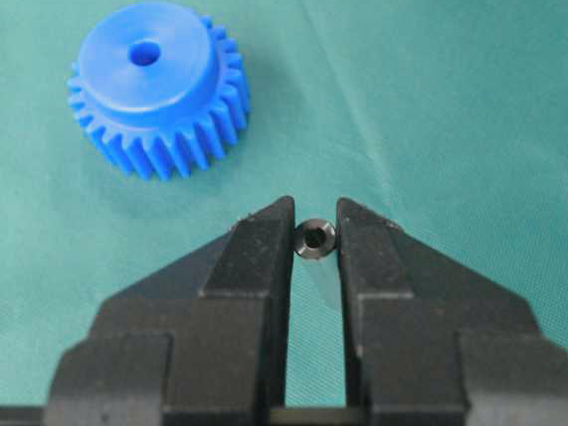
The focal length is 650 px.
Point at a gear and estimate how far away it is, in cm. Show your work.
Position in the image: (160, 98)
Opposite edges: (105, 20), (217, 158)
Size in the image = sqrt((217 - 105)**2 + (158 - 20)**2) = 178 px
Physical size ~ 7.8 cm
Depth = focal length * physical size / size in the image = 650 * 7.8 / 178 = 28.5 cm
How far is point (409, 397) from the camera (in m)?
0.080
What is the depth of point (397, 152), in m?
0.302
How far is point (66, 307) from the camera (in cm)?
27.7
